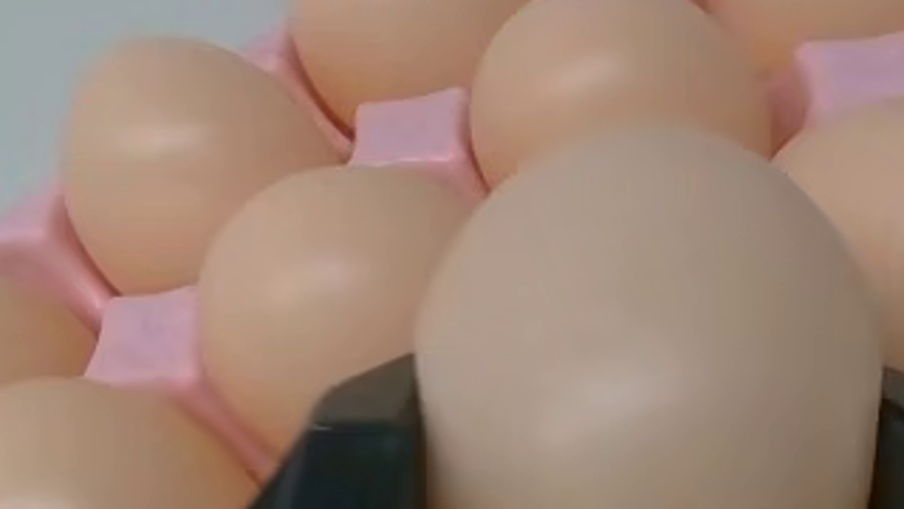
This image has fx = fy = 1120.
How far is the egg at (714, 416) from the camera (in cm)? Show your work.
True size: about 3.4 cm
Edges: (429, 443), (877, 401)
Size in the image = sqrt((877 - 429)^2 + (443 - 401)^2) = 450 px
Depth = focal length * true size / size in the image = 1120 * 3.4 / 450 = 8.5 cm
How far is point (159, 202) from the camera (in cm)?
15.0
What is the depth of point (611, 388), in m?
0.078
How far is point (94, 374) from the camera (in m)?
0.137
